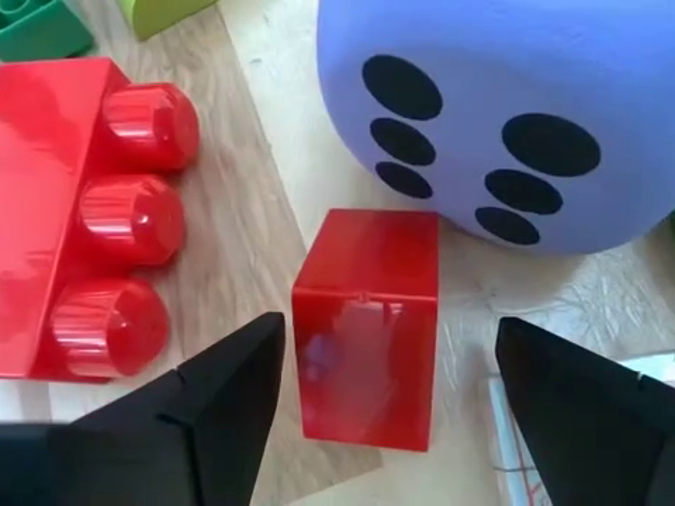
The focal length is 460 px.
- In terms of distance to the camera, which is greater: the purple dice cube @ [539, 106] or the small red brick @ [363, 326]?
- Comparing how far the purple dice cube @ [539, 106] and the small red brick @ [363, 326] are from the camera, the farther is the small red brick.
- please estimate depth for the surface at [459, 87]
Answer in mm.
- The range from the camera to the surface at [459, 87] is 78 mm.
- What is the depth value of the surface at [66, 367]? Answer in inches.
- Along the camera's viewing axis, the surface at [66, 367] is 4.7 in out.
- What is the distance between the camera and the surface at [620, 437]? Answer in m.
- In camera coordinates, the surface at [620, 437] has a depth of 0.063 m.
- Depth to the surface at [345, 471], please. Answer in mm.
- The surface at [345, 471] sits 121 mm from the camera.
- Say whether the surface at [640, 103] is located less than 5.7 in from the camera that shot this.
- yep
